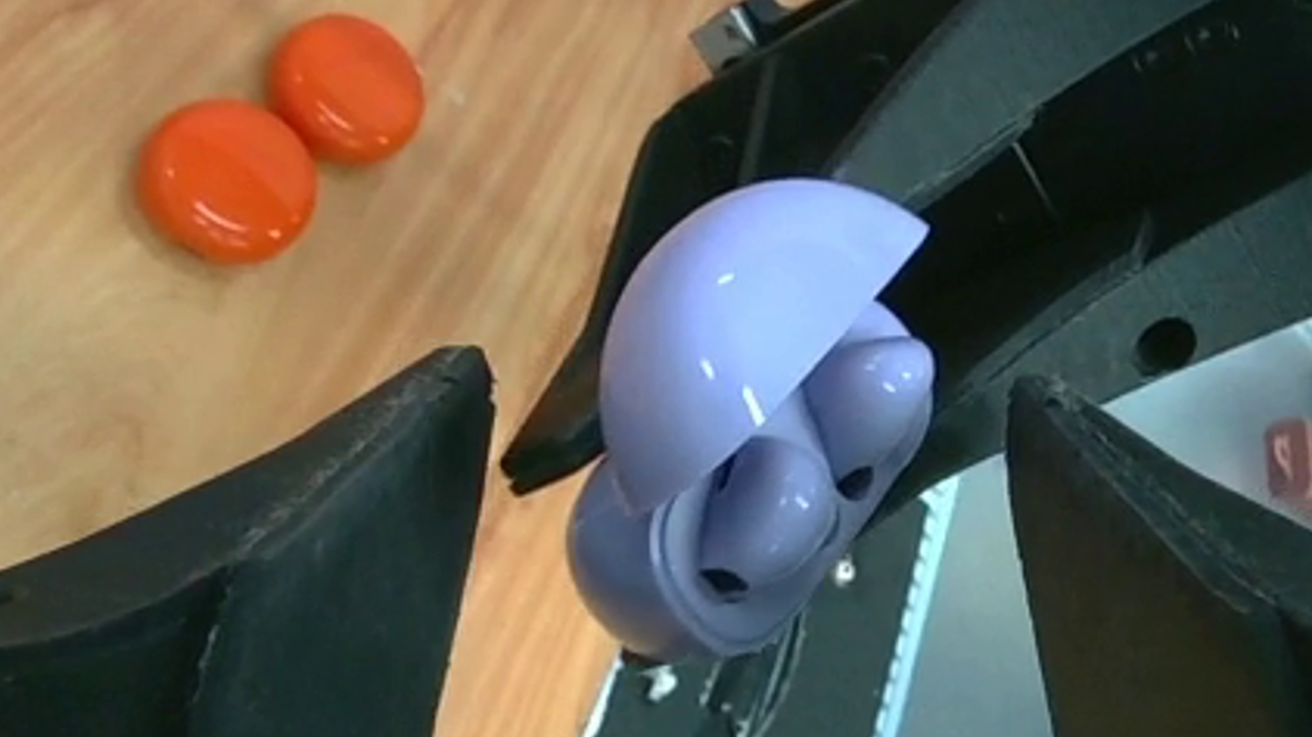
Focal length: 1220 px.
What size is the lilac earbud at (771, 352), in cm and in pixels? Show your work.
Physical size ~ 4.9 cm
Edges: (716, 655), (803, 181)
Size in pixels = sqrt((803 - 716)**2 + (655 - 181)**2) = 482 px
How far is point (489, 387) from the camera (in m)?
0.148
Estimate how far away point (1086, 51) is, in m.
0.157
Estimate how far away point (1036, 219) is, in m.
0.189
